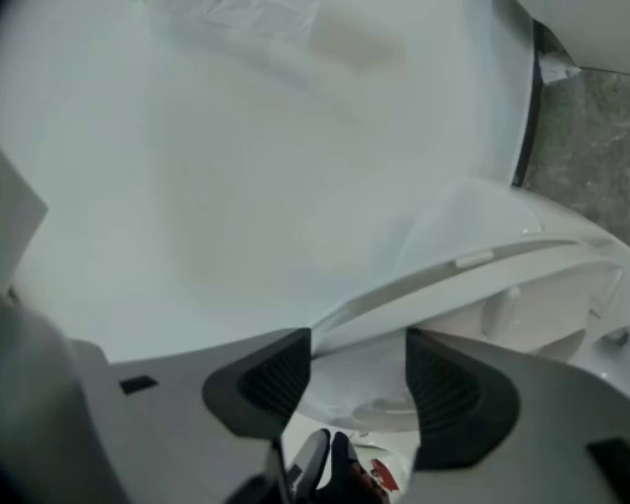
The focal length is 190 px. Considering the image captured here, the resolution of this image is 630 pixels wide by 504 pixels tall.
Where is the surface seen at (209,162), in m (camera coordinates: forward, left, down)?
(0.340, 0.217, -0.173)

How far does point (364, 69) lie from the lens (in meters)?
0.268

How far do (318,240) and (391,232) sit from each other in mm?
177

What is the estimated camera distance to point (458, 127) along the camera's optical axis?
13.17 inches

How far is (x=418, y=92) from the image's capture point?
29.2cm

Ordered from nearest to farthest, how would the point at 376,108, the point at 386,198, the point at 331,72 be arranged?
the point at 331,72 < the point at 376,108 < the point at 386,198

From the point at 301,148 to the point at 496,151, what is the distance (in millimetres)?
597

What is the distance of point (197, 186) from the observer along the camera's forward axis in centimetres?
36.0

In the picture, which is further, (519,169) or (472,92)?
(519,169)

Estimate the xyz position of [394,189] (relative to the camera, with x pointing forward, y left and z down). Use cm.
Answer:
(39.4, -18.1, -14.6)

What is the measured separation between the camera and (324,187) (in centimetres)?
38.9

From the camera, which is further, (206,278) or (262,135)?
(206,278)

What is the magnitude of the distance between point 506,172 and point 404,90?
49.0 centimetres

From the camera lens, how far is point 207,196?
1.224ft

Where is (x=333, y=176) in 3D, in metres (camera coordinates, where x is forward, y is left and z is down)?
(0.381, -0.035, -0.162)

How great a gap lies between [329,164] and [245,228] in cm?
22.4

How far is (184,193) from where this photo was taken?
0.364m

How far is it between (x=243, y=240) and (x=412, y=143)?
44.6 centimetres

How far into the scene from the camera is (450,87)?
11.06 inches

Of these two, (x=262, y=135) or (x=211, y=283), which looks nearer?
(x=262, y=135)

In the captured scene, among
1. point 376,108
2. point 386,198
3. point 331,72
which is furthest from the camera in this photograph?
point 386,198

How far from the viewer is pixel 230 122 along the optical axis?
1.007 feet

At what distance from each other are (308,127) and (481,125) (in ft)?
1.607
